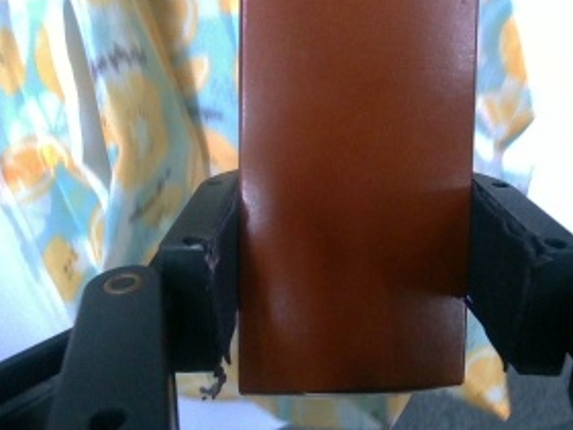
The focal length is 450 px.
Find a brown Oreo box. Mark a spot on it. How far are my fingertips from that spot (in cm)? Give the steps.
Where the fingertips would meet: pixel (342, 210), depth: about 11.2 cm
Brown Oreo box: pixel (357, 68), depth: about 8.0 cm
Forward = object depth - fingertip depth = 8.0 - 11.2 = -3.2 cm
Right of the fingertips: about 0.0 cm
Down from the fingertips: about -2.8 cm
Straight-line distance = sqrt(forward^2 + right^2 + down^2) = sqrt((-3.2)^2 + 0.0^2 + (-2.8)^2) = 4.3 cm
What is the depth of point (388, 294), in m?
0.080
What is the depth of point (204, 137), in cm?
23.2
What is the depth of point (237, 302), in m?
0.081
